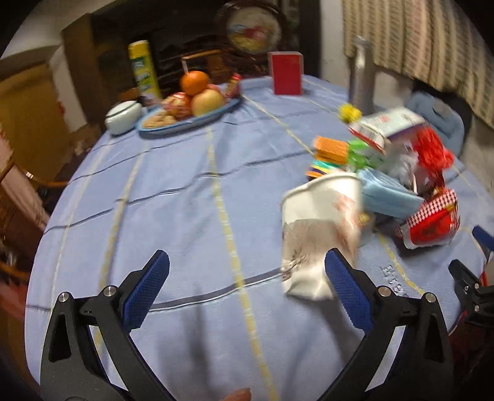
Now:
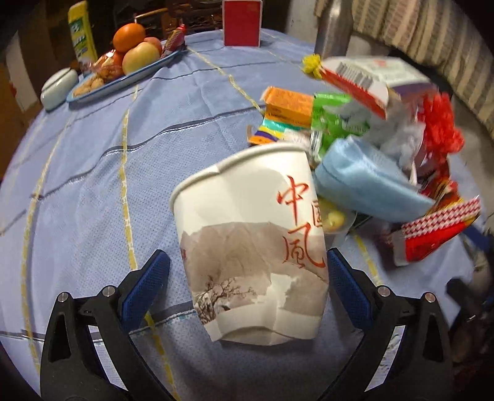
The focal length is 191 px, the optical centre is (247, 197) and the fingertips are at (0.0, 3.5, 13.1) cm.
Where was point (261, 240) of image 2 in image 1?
[326, 231]
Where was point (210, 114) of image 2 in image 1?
[276, 155]
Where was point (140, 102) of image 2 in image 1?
[219, 142]
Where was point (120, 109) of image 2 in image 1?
[199, 144]
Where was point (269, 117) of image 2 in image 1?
[319, 159]
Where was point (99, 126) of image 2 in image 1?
[182, 155]
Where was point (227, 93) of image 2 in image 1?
[285, 139]
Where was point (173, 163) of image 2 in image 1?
[255, 187]
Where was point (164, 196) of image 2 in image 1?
[250, 207]
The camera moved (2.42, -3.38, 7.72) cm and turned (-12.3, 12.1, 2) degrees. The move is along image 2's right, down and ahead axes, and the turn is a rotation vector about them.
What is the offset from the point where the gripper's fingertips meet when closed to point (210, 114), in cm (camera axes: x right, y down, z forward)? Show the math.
Same point in image 1: (276, 155)
Lens distortion: too large to triangulate
Depth: about 19.5 cm
Right of the camera: about -4.1 cm
Down from the camera: about -9.3 cm
Offset = (right, down, depth) - fingertips = (-4.1, -9.3, 19.5) - (0.0, 3.5, 13.1) = (-4.1, -12.8, 6.4) cm
Is that point where the fingertips would close? no
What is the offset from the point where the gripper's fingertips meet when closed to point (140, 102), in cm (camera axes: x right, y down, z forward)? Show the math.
Same point in image 1: (219, 142)
Lens distortion: too large to triangulate
Depth: about 20.6 cm
Right of the camera: about -14.6 cm
Down from the camera: about -12.9 cm
Offset = (right, down, depth) - fingertips = (-14.6, -12.9, 20.6) - (0.0, 3.5, 13.1) = (-14.6, -16.4, 7.5) cm
Is that point where the fingertips would close? no
